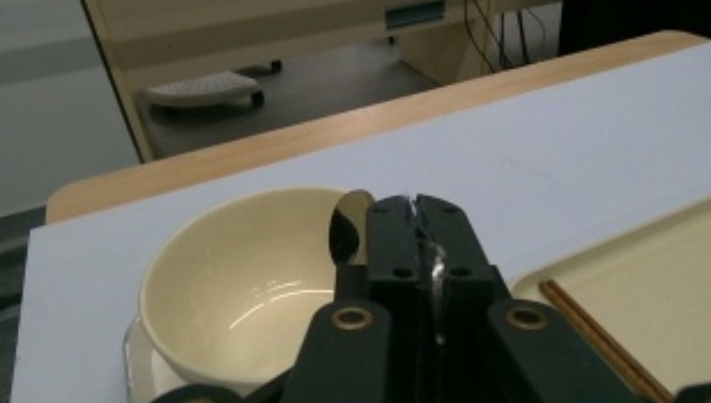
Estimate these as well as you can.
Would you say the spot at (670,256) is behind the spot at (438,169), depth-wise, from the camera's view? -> no
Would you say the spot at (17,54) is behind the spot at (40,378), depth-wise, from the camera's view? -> yes
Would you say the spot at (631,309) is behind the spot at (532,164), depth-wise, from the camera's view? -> no
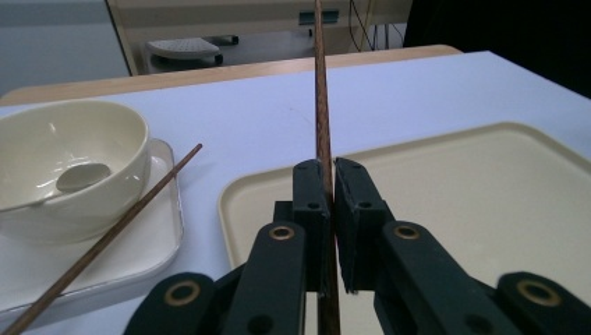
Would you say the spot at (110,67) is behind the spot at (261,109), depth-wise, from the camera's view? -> yes
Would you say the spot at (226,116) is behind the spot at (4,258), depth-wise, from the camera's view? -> yes
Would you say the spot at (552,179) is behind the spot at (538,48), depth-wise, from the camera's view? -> no
